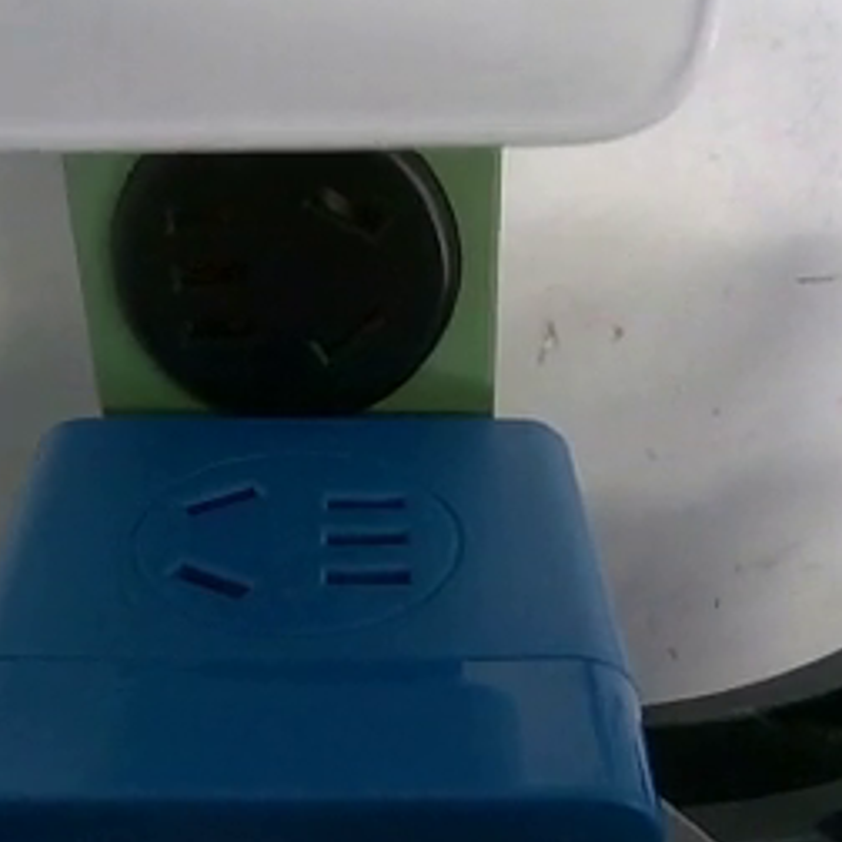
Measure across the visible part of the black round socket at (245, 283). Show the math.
Actual size ~ 3.5 cm
Endpoints: (119, 286), (459, 280)
Size in pixels = sqrt((459 - 119)**2 + (286 - 280)**2) = 340 px
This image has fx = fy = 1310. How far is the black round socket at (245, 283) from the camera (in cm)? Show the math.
Distance = focal length * actual size / size in pixels = 1310 * 3.5 / 340 = 13.5 cm
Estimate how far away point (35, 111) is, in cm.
9.4
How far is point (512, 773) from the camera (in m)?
0.097
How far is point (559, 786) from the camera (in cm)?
9.6
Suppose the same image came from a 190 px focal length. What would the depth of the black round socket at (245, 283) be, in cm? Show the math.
Distance = focal length * actual size / size in pixels = 190 * 3.5 / 340 = 2.0 cm
